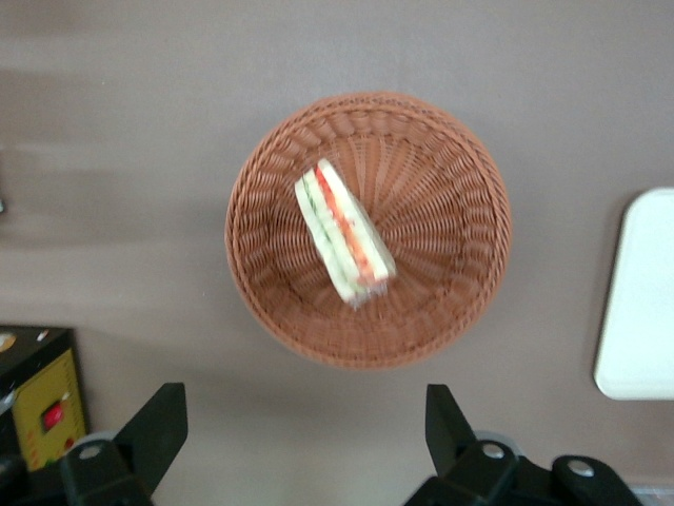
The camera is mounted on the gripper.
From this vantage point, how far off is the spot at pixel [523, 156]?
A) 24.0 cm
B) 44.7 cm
B

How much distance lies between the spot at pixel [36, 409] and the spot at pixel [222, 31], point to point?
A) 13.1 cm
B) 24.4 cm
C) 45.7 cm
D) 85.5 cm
C

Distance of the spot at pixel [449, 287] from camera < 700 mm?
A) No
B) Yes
B

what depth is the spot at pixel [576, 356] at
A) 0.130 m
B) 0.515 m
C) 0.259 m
B

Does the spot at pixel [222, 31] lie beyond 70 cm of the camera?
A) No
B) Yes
A

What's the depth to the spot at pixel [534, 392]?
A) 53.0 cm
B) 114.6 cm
A

